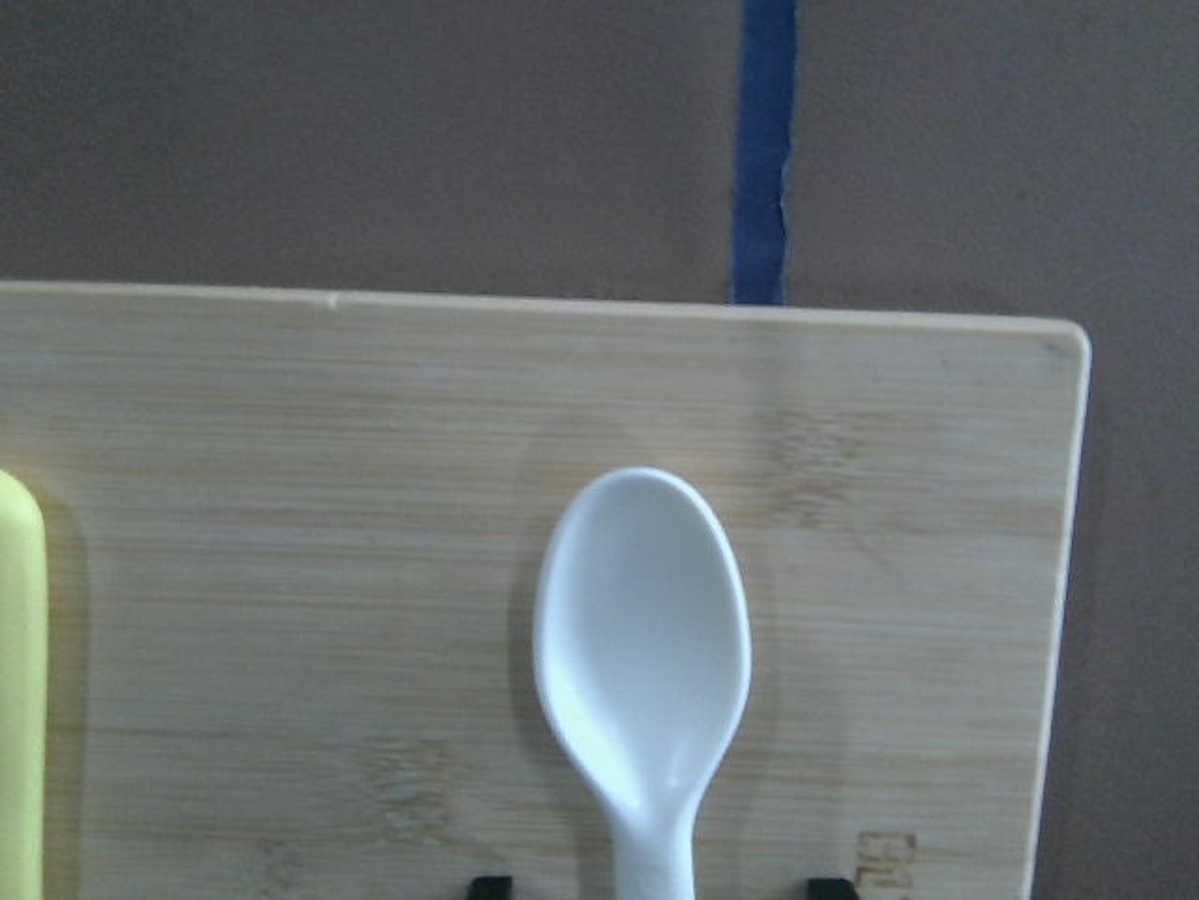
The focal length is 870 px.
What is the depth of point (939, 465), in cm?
14.0
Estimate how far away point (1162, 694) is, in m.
0.155
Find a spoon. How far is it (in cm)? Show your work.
Location: (639, 619)
Edges: (538, 683), (748, 683)
Size in pixels = 748 - 538 = 210 px
Real size ≈ 3.3 cm
Distance = focal length × real size / size in pixels = 870 × 3.3 / 210 = 13.7 cm
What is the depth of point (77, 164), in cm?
14.5
